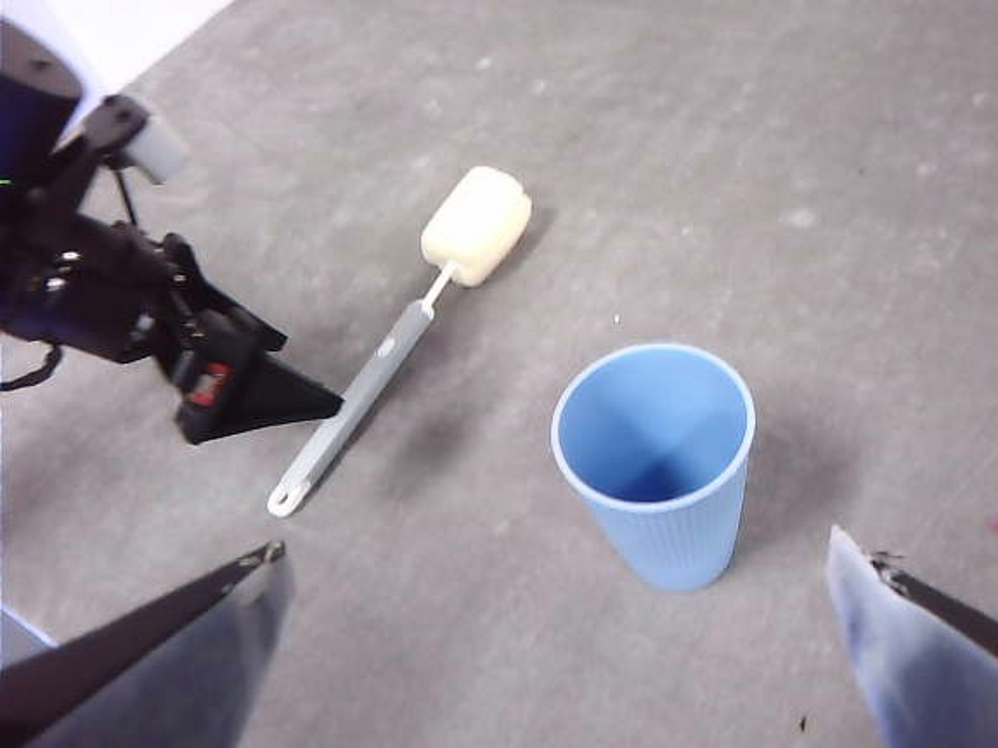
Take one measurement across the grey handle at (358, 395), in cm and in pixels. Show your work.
Real span ≈ 16.1 cm
Edge pixels: (275, 513), (425, 303)
Apparent span = sqrt((425 - 275)^2 + (513 - 303)^2) = 258 px
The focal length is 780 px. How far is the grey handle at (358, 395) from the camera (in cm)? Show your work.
Depth = focal length * real span / apparent span = 780 * 16.1 / 258 = 48.7 cm
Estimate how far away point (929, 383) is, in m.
0.41
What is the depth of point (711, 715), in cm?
34.1
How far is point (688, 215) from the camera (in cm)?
52.7
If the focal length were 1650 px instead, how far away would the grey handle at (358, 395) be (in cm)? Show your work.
Depth = focal length * real span / apparent span = 1650 * 16.1 / 258 = 103.0 cm
